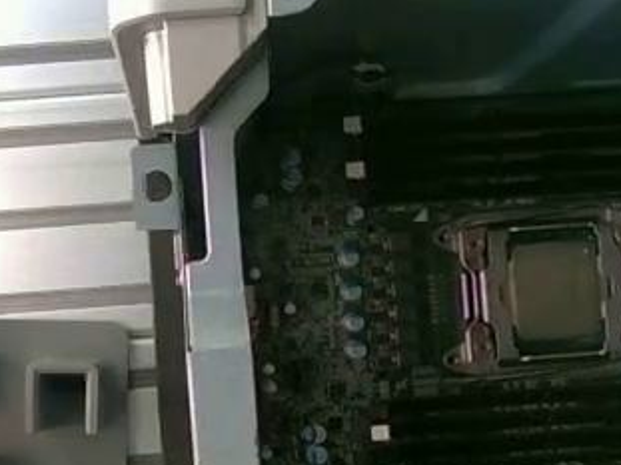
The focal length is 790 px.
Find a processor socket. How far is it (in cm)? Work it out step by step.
Location: (550, 276)
Edges: (541, 208), (554, 367)
Span in pixels = √((554 - 541)² + (367 - 208)²) = 160 px
True span ≈ 7.2 cm
Depth = focal length · true span / span in pixels = 790 · 7.2 / 160 = 35.5 cm
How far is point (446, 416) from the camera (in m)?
0.35
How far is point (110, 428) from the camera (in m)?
0.37
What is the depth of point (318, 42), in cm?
28.3
